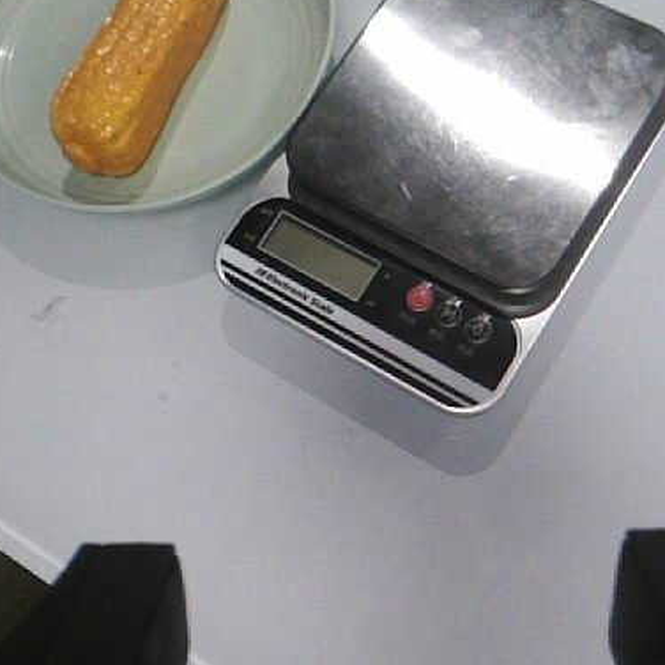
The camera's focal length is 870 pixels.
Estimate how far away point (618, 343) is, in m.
0.387
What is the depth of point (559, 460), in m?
0.374
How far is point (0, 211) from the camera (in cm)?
44.2
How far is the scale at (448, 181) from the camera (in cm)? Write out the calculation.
True size ≈ 14.0 cm
Edges: (322, 88), (591, 245)
Size in the image = √((591 - 322)² + (245 - 88)²) = 311 px
Distance = focal length · true size / size in the image = 870 · 14.0 / 311 = 39.2 cm
